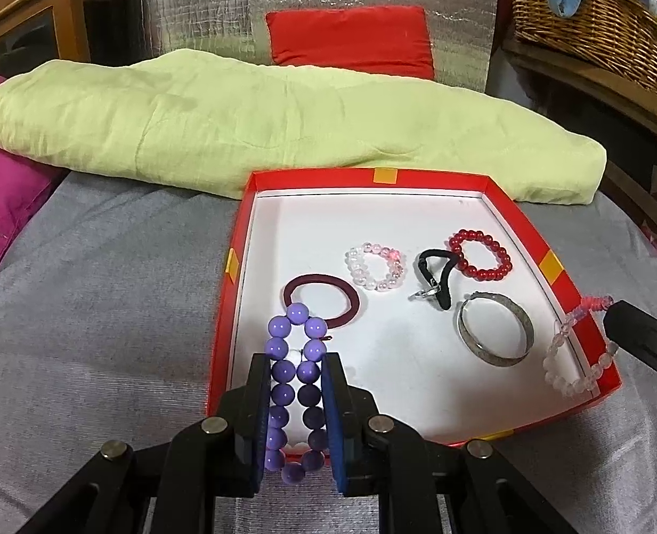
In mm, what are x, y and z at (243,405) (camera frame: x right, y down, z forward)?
(-24, 40, 86)

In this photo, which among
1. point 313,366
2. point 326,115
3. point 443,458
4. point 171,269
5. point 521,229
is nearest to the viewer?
point 443,458

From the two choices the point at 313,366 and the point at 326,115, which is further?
the point at 326,115

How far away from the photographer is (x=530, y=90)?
796mm

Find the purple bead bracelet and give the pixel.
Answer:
(294, 393)

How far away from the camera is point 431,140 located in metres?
0.356

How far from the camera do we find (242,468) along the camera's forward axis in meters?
0.067

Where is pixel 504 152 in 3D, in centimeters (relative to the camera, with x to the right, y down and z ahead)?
(22.5, -14.3, 35.1)

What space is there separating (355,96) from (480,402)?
34.3 centimetres

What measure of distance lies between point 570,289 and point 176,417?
30.2cm

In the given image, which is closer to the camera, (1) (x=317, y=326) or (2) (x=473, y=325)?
(1) (x=317, y=326)

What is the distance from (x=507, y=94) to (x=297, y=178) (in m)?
0.933

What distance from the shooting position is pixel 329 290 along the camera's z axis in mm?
232

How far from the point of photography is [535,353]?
0.199 meters

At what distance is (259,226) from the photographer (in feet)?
0.948

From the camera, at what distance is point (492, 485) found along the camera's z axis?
54 mm

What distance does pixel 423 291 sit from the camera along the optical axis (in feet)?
0.750

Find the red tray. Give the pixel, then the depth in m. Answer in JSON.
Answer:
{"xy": [553, 276], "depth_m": 0.238}

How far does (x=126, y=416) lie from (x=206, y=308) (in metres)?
0.097
